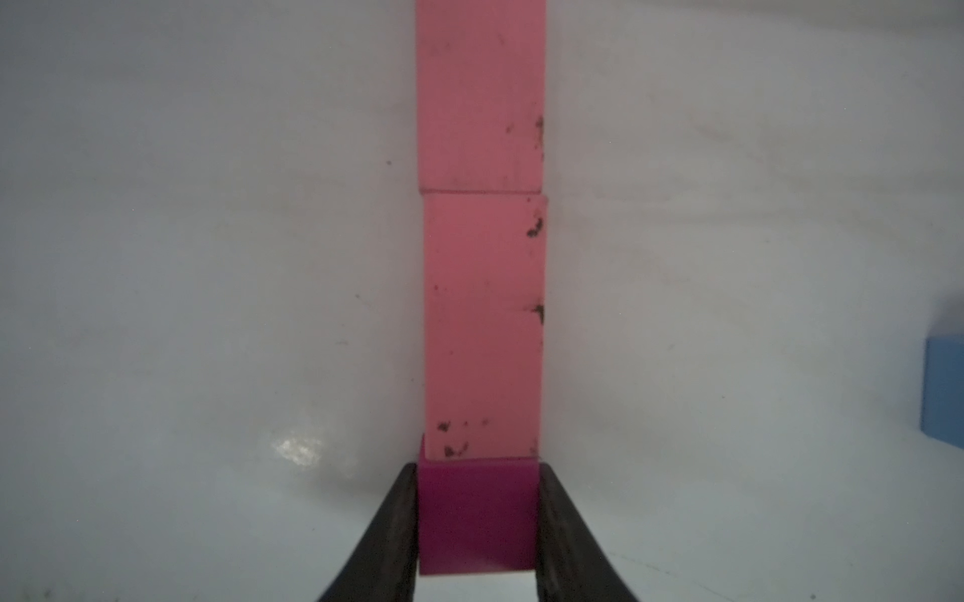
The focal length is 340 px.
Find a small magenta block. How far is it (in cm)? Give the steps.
Position in the image: (477, 513)
Opposite edges: (477, 459), (480, 573)
Size in pixels = sqrt((480 - 477)**2 + (573 - 459)**2) = 114 px
Physical size ~ 2.7 cm
Distance = focal length * physical size / size in pixels = 340 * 2.7 / 114 = 8.1 cm
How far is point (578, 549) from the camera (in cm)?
6.5
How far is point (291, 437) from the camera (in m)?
0.09
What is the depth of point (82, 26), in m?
0.08
